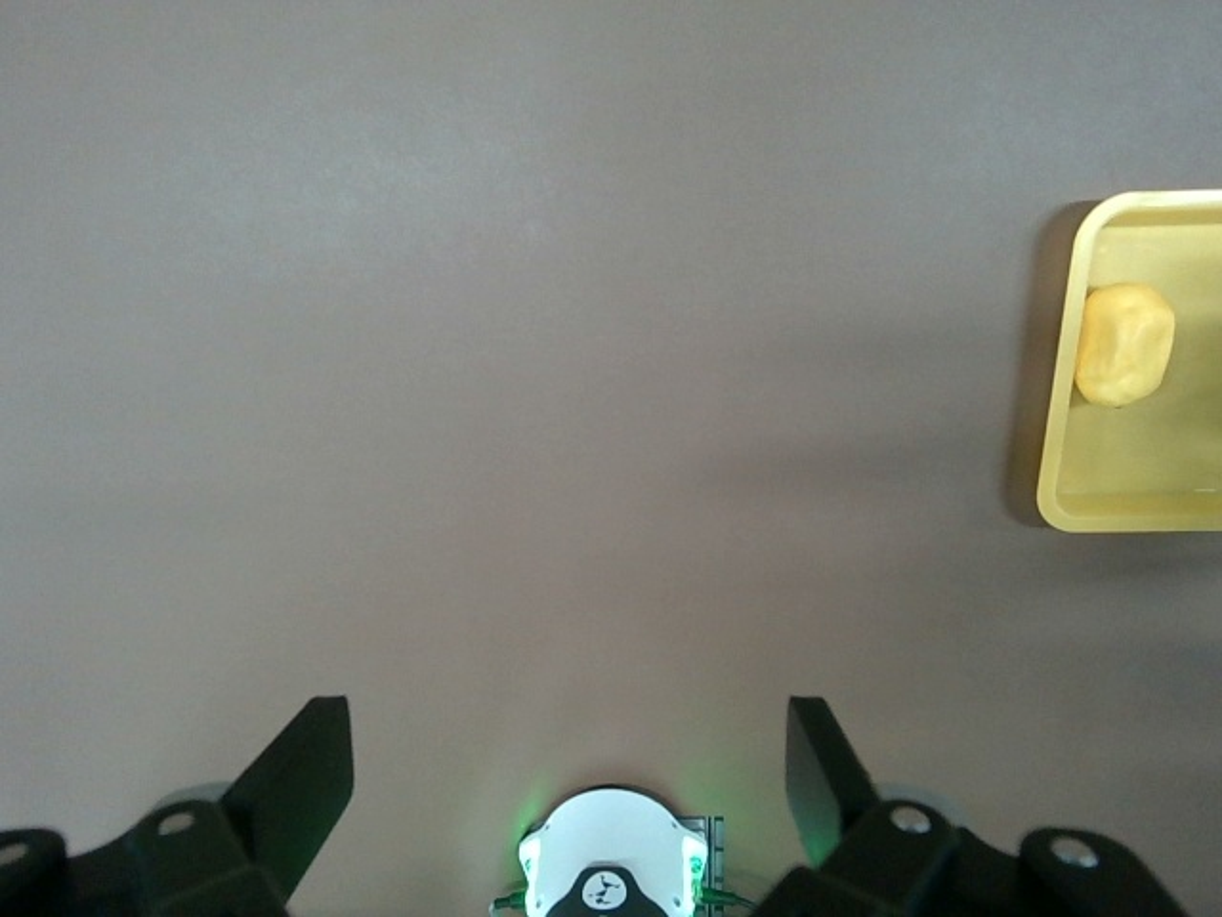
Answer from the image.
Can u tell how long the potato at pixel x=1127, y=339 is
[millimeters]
90

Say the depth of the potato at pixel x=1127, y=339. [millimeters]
530

